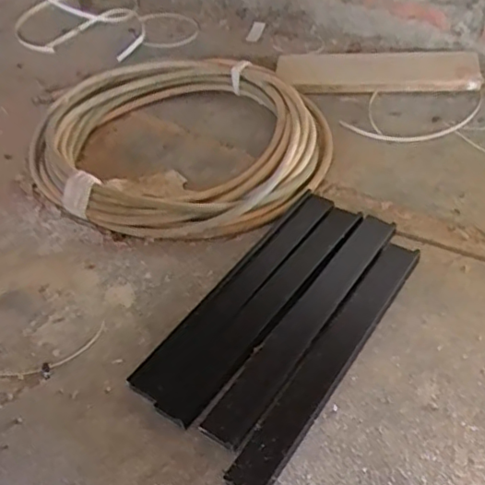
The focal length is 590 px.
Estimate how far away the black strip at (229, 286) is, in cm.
78.4
